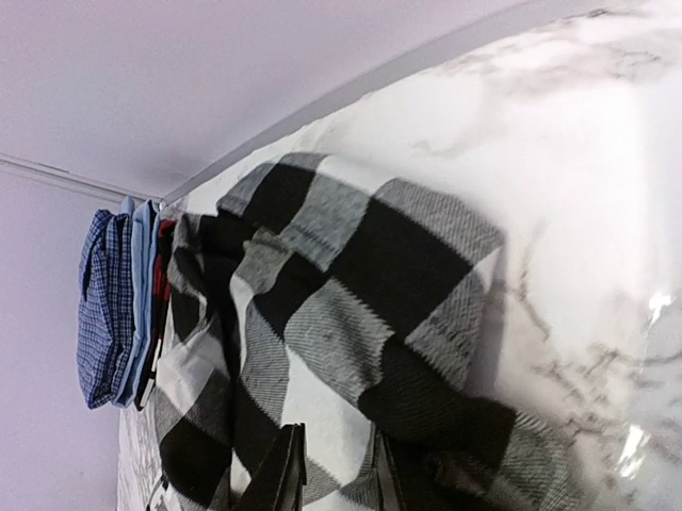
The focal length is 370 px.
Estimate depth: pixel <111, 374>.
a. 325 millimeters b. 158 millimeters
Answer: a.
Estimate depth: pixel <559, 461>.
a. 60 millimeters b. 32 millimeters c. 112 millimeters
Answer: a.
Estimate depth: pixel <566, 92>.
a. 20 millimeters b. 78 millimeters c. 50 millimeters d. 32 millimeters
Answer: b.
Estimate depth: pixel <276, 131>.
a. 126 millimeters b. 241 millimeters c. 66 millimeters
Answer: b.
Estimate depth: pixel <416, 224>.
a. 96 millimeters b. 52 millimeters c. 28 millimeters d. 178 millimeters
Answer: a.
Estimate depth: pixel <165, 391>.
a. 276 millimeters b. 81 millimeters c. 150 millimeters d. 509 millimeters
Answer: c.
